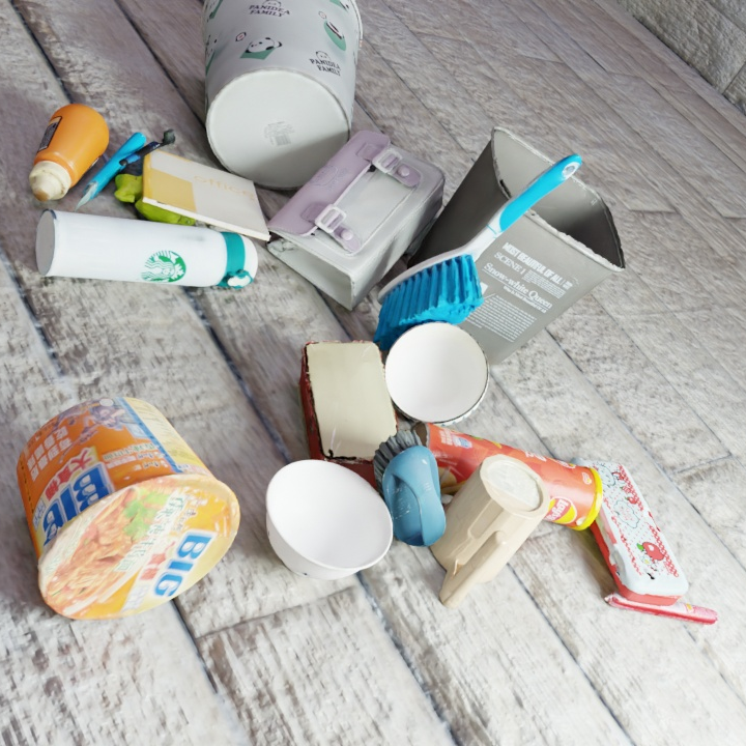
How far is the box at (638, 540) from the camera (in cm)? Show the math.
Edge pixels: (594, 460), (659, 604)
Actual size parallel to the image plane ≈ 17.6 cm
Size in the image = √((659 - 594)² + (604 - 460)²) = 158 px
Focal length ≈ 950 px
Depth = focal length · actual size / size in the image = 950 · 17.6 / 158 = 105.8 cm
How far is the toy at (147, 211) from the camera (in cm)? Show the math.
Edge pixels: (122, 173), (188, 225)
Actual size parallel to the image plane ≈ 9.8 cm
Size in the image = √((188 - 122)² + (225 - 173)²) = 84 px
Depth = focal length · actual size / size in the image = 950 · 9.8 / 84 = 110.8 cm
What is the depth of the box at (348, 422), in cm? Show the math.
Edge pixels: (350, 341), (372, 486)
Actual size parallel to the image plane ≈ 14.7 cm
Size in the image = √((372 - 350)² + (486 - 341)²) = 147 px
Depth = focal length · actual size / size in the image = 950 · 14.7 / 147 = 95.0 cm
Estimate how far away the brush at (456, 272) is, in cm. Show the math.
Edge pixels: (380, 308), (582, 163)
Actual size parallel to the image plane ≈ 27.5 cm
Size in the image = √((582 - 380)² + (308 - 163)²) = 249 px
Depth = focal length · actual size / size in the image = 950 · 27.5 / 249 = 104.9 cm
